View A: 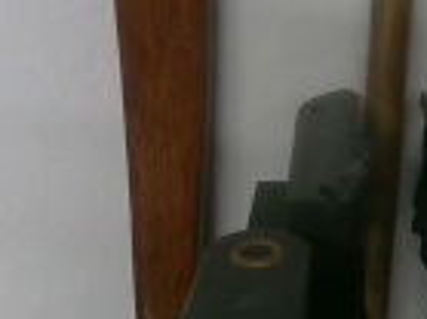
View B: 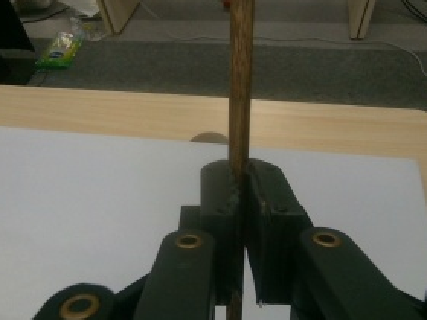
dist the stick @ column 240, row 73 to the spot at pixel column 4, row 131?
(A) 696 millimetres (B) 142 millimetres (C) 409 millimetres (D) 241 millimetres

C

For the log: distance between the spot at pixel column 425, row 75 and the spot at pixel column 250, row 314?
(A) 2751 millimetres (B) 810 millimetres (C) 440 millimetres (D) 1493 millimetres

D

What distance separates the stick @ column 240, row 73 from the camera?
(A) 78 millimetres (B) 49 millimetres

A

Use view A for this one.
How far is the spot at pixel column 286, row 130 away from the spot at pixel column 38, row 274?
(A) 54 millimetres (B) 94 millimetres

A

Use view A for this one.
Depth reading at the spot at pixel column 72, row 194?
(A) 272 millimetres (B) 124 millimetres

B

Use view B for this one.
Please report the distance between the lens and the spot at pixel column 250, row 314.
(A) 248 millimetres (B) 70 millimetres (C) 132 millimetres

A

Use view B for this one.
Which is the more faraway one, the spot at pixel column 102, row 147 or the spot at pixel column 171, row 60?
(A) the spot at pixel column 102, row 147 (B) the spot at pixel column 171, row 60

B

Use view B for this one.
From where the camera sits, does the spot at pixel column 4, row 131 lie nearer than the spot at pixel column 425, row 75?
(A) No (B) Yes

B

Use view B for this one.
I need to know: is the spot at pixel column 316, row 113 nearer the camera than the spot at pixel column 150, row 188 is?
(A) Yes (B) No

B

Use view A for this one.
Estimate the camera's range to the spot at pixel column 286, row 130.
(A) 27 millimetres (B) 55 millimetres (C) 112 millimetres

C

